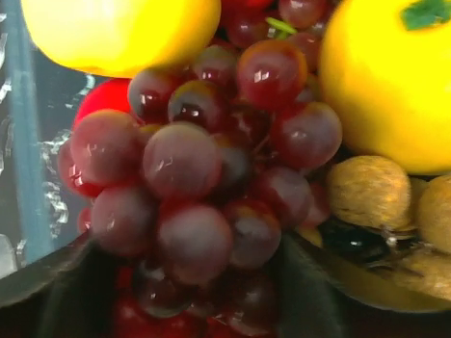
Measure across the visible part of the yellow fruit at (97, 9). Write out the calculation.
True size ≈ 8.0 cm
Edges: (23, 9), (219, 9)
Size in pixels = 219 - 23 = 196 px
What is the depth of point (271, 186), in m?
0.118
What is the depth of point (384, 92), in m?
0.126
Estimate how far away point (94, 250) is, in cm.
10.8
